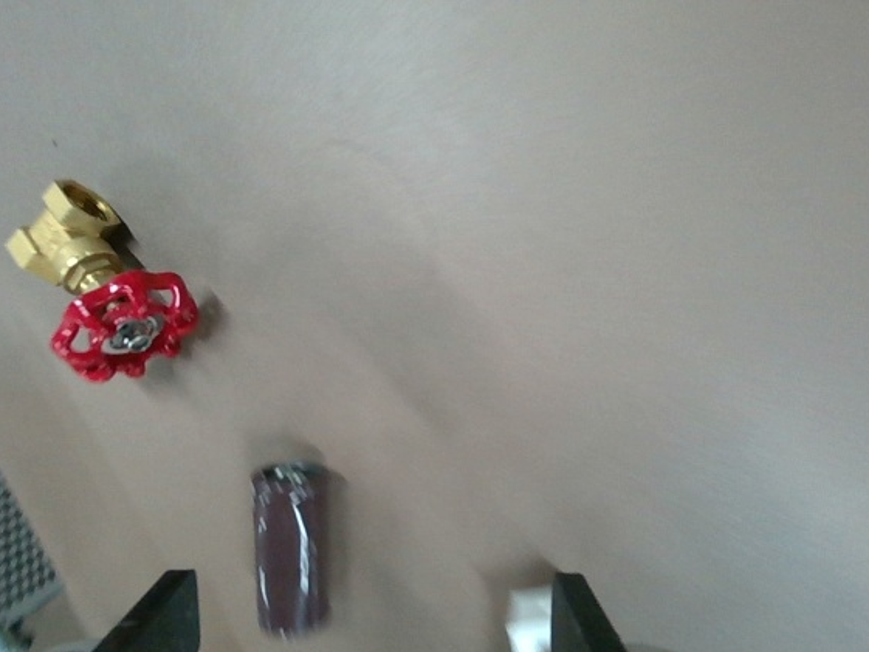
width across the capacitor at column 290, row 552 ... 0.029 metres
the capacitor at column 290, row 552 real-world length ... 0.066 metres
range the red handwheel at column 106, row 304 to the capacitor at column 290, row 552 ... 0.110 metres
